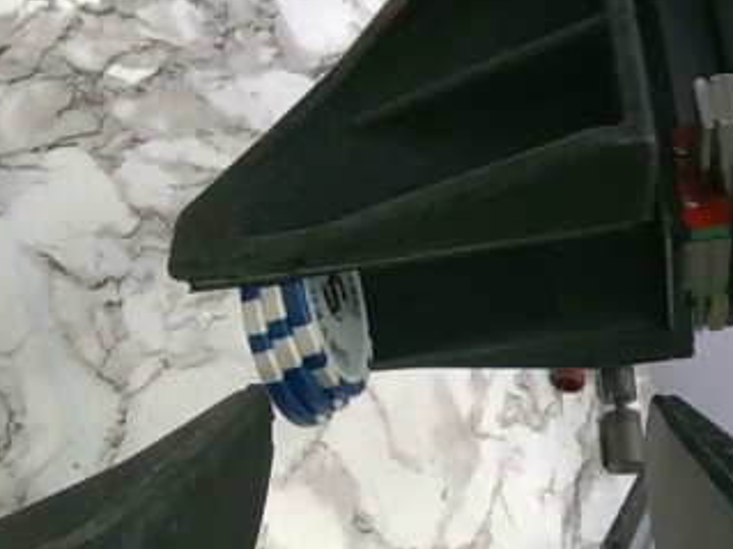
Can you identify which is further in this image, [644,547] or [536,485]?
[644,547]

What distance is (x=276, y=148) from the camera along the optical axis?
153 mm

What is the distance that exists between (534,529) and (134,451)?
0.28 m

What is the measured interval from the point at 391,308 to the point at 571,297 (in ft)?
0.12

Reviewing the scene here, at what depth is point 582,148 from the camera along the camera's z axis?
121 mm

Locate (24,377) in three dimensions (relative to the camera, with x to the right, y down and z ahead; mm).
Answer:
(-85, 26, 239)

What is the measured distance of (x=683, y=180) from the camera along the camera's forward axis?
0.14m

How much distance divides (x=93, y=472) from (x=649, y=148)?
0.603 ft

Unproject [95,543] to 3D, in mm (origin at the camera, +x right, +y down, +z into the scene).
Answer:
(-26, 26, 90)

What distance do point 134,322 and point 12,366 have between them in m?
0.04

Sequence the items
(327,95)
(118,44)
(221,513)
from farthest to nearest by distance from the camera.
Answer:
(118,44) > (327,95) > (221,513)

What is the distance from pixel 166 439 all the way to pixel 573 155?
0.07 metres

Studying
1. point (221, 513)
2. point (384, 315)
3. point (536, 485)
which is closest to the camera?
point (221, 513)

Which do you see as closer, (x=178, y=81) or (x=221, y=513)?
(x=221, y=513)

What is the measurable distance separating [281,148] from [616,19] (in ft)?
0.19

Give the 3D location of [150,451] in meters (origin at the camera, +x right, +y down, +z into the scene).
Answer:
(-0.027, 0.023, 0.120)

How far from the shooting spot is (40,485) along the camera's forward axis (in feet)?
0.77

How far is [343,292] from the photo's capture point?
176 millimetres

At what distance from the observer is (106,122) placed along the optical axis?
290mm

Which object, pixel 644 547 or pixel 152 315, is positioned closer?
pixel 152 315

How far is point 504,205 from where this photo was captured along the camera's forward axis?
13.1 cm

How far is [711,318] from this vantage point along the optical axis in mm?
165

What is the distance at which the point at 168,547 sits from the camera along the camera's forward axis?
0.351 ft
